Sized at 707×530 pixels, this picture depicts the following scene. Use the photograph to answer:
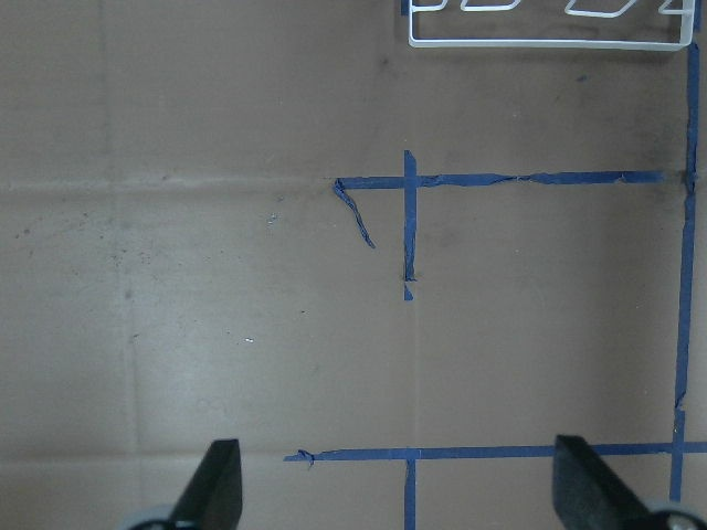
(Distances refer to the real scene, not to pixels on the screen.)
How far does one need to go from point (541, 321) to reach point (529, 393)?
6.5 centimetres

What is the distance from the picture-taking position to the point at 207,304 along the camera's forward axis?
44.5cm

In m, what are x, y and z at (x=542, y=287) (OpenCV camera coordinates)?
(0.162, 0.020, 0.445)

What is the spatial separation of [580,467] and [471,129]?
347 mm

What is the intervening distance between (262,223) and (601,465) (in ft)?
1.158

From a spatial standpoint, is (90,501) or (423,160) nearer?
(423,160)

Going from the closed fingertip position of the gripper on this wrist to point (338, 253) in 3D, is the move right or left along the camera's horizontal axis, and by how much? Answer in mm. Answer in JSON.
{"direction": "left", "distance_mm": 27}

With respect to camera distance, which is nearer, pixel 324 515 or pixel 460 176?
pixel 460 176

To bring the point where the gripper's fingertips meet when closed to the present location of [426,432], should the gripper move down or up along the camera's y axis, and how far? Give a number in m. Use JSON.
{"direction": "down", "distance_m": 0.091}

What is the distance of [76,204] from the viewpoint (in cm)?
43.6

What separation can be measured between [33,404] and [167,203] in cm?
21.8

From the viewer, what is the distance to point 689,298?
44.5cm

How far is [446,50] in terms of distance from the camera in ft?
1.392

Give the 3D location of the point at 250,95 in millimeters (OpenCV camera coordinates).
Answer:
(-88, -141, 428)

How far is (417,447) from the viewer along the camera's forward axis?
0.459 meters

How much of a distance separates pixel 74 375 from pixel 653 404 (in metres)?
0.513

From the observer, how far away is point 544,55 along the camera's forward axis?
42.5cm

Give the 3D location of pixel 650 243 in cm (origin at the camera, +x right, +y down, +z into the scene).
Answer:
(25.3, -1.9, 44.1)

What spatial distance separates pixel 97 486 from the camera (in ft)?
1.517

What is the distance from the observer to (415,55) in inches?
16.73

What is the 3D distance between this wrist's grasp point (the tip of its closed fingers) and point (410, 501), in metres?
0.343

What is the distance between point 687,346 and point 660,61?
0.805ft

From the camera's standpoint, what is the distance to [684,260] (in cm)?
44.2

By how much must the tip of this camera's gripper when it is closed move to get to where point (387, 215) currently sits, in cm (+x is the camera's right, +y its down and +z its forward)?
(1.5, -10.0, 27.8)
